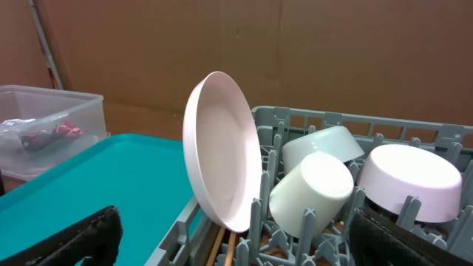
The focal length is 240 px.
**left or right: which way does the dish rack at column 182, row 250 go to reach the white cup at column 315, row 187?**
Right

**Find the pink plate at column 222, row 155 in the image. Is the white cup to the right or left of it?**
Right

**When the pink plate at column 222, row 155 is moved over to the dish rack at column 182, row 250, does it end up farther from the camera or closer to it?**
Closer

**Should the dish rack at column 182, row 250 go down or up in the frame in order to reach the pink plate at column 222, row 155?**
Up

